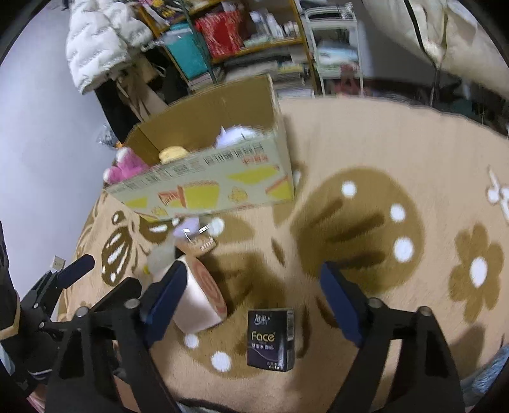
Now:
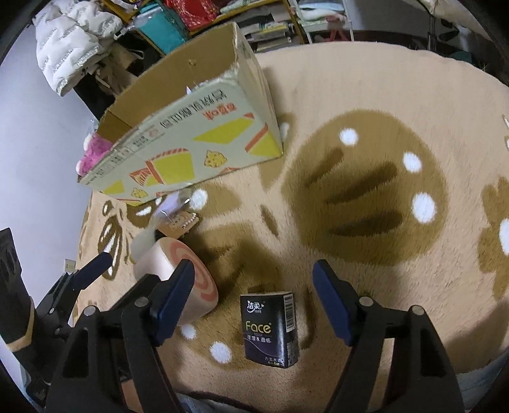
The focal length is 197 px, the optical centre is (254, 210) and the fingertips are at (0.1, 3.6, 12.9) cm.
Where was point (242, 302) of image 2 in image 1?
[250, 316]
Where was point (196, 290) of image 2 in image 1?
[211, 303]
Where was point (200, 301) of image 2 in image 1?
[212, 314]
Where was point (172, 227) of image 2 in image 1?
[191, 248]
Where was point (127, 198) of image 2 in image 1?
[145, 213]
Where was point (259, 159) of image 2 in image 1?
[274, 201]
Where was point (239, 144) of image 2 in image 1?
[262, 186]
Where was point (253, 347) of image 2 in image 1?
[256, 354]
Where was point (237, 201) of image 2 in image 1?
[251, 232]
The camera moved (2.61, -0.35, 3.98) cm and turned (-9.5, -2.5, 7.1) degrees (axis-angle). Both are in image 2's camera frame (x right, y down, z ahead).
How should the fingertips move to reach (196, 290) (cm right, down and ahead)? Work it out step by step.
Match in image 1: (211, 303)
Lens distortion: too large to triangulate
Estimated depth ≈ 15.5 cm
Right of the camera ≈ -5.0 cm
Down from the camera ≈ 6.9 cm
From the fingertips = (right, down, depth) - fingertips = (-5.0, 6.9, 15.5) - (0.1, 3.6, 12.9) = (-5.1, 3.3, 2.6) cm
Between the fingers? no
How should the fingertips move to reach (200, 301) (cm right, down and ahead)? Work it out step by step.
Match in image 1: (212, 314)
Lens distortion: too large to triangulate
Estimated depth ≈ 15.3 cm
Right of the camera ≈ -4.7 cm
Down from the camera ≈ 7.9 cm
From the fingertips = (right, down, depth) - fingertips = (-4.7, 7.9, 15.3) - (0.1, 3.6, 12.9) = (-4.8, 4.3, 2.4) cm
Between the fingers? no
